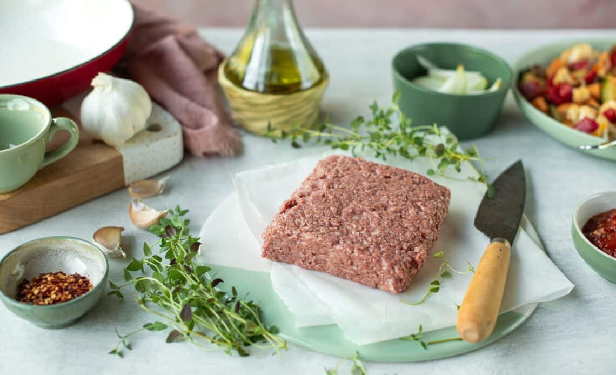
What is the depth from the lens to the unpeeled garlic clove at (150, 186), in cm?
78.9
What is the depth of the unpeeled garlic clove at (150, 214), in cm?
75.6
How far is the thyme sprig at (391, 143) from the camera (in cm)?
82.8
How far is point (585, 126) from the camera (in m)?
0.839
